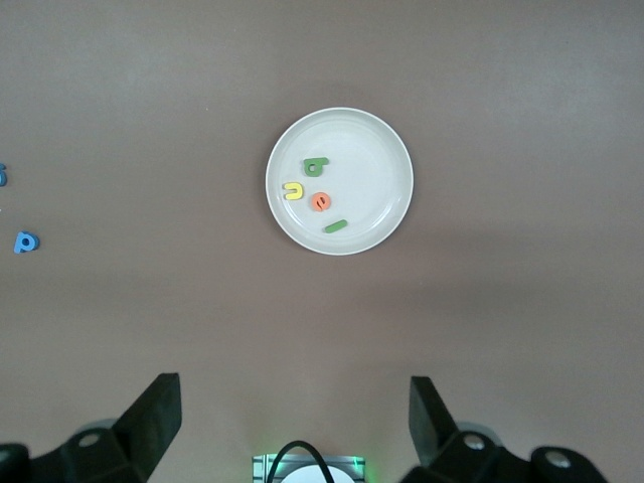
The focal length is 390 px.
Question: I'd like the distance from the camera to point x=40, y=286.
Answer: Close to 575 millimetres.

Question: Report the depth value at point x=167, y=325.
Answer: Looks like 597 millimetres.

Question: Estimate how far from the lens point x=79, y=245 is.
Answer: Point x=79, y=245 sits about 559 millimetres away.

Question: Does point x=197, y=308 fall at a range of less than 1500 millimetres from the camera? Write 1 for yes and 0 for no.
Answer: 1

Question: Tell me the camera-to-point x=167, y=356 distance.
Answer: It's 612 millimetres away.

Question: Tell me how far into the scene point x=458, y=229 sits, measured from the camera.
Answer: Close to 567 millimetres.

